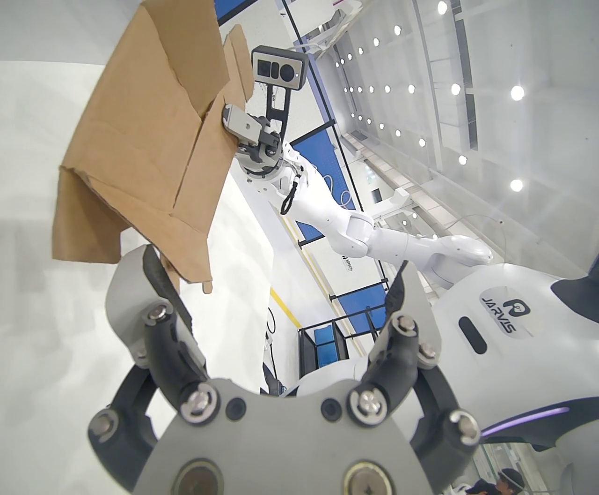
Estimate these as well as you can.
Please determine how far apart the surface at (391, 63) and the surface at (473, 58) are. Measure in feet. Format: JSON
=> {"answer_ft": 6.4}
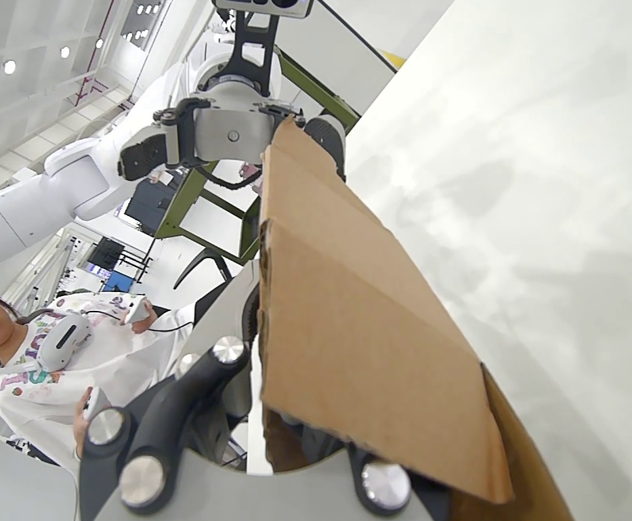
Please determine how far apart the surface at (118, 227) and the surface at (397, 188) are. Measure in feet. Format: JSON
=> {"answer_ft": 17.1}
